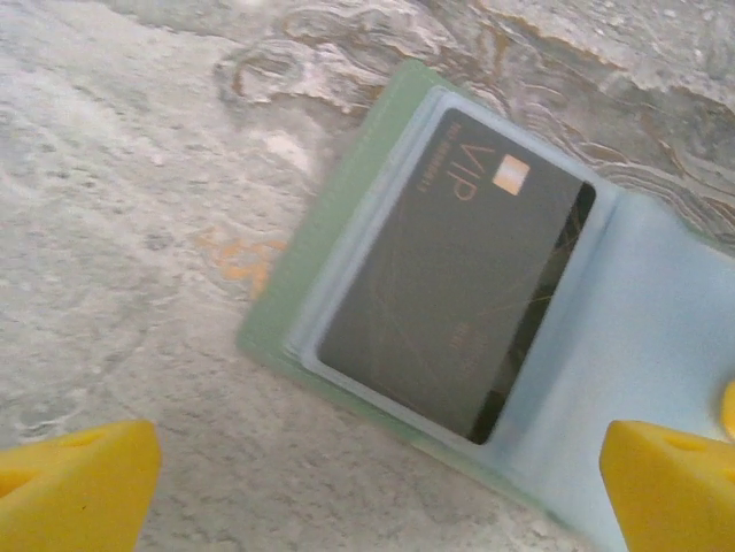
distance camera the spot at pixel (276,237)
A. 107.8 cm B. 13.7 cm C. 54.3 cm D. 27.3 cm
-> B
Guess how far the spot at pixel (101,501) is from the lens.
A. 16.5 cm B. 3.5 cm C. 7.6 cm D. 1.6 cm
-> C
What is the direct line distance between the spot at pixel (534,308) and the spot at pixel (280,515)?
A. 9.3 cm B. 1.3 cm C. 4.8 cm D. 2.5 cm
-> A
